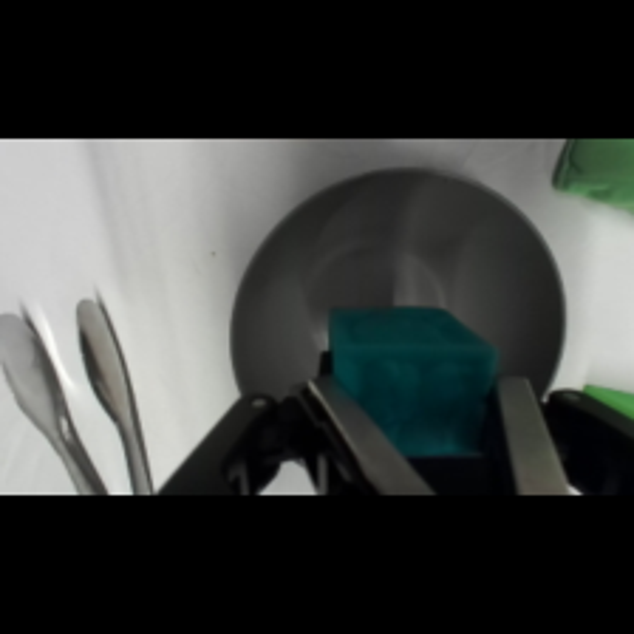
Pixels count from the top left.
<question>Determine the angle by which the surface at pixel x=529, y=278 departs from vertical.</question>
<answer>23°</answer>
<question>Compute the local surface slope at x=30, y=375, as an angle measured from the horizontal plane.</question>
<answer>73°</answer>
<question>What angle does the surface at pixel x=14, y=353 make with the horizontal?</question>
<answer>53°</answer>
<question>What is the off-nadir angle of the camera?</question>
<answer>12°</answer>
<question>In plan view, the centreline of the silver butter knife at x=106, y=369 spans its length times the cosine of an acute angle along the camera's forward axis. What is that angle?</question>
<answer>5°</answer>
